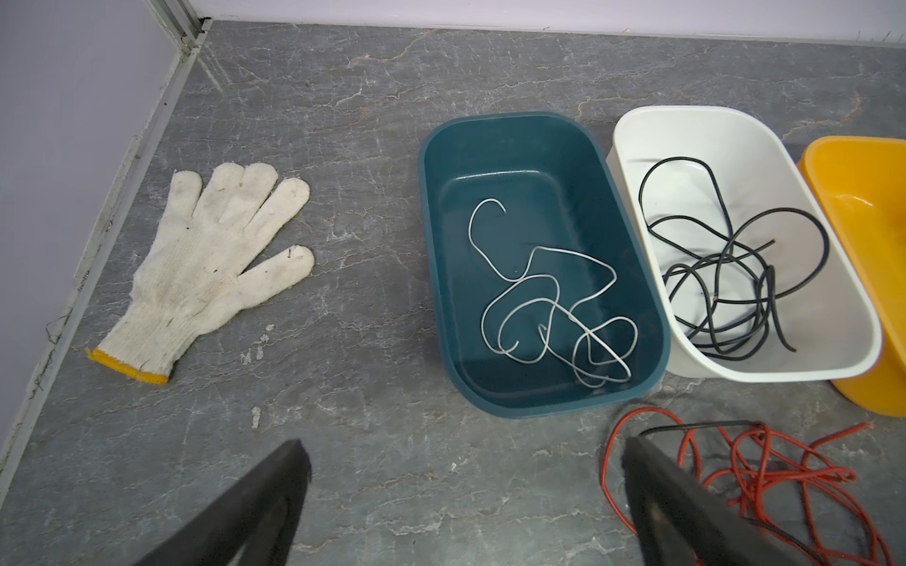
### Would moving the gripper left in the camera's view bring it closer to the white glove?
Yes

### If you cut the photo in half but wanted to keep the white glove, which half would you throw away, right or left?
Right

